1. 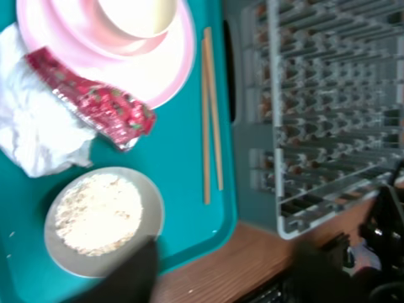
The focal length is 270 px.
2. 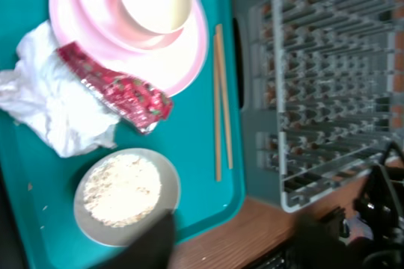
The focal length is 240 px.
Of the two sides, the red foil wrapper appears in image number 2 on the left.
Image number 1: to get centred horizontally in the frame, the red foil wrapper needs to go right.
